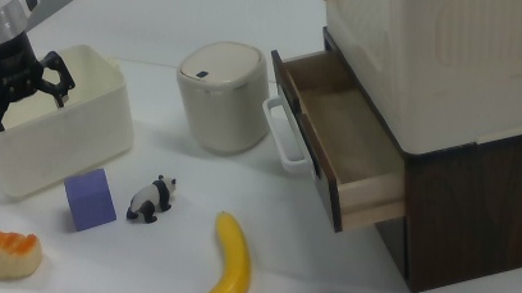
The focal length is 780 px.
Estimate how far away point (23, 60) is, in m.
1.093
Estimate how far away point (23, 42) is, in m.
1.089
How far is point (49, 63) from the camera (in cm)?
114.7
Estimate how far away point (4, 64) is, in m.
1.078
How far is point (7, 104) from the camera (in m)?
1.126
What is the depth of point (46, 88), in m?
1.149
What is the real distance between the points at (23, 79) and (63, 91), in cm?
6.9
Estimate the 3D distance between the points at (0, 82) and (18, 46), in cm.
6.8
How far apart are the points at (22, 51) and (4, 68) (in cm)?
3.4
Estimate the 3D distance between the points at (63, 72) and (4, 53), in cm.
10.8
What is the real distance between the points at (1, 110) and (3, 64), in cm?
8.1
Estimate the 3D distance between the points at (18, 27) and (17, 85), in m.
0.099
